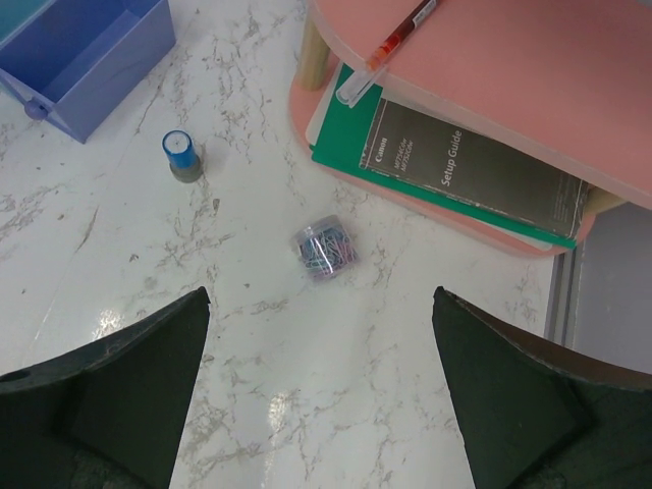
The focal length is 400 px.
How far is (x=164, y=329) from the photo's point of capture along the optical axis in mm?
110

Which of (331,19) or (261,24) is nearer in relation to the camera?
(331,19)

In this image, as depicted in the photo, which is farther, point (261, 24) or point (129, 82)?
point (261, 24)

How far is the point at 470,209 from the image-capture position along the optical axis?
0.443m

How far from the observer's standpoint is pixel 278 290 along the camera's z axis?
1.386 feet

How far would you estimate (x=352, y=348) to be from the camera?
42.1cm

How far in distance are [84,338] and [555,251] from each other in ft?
1.679

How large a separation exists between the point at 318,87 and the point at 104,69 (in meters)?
0.219

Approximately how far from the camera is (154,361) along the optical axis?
103 millimetres

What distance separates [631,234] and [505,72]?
1.073ft

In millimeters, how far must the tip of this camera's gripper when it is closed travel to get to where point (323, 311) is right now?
280

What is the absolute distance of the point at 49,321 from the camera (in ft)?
1.242

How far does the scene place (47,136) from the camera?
0.421 meters

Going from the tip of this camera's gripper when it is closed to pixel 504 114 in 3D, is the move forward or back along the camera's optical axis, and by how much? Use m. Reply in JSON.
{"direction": "forward", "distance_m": 0.137}

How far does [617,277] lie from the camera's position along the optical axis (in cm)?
48.3

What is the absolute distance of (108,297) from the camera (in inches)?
15.46

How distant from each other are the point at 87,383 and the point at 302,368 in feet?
1.144

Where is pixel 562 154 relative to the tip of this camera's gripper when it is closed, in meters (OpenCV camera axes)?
(0.175, -0.087, 0.138)

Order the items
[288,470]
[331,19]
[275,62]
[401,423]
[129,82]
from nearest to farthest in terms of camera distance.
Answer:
[331,19], [288,470], [401,423], [129,82], [275,62]

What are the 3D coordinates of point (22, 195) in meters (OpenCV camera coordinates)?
(-0.308, -0.051, 0.402)

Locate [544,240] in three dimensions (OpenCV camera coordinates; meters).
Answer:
(0.250, -0.005, 0.449)

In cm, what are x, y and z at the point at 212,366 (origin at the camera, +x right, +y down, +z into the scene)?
(-11.1, 12.0, 39.4)

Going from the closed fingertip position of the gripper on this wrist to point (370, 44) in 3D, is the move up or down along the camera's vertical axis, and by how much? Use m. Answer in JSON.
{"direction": "up", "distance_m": 0.163}

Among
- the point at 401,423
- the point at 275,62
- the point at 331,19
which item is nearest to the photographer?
the point at 331,19

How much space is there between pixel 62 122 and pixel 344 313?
0.342m

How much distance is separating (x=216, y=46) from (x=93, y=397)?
19.54 inches

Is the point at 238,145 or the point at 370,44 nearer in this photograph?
the point at 370,44
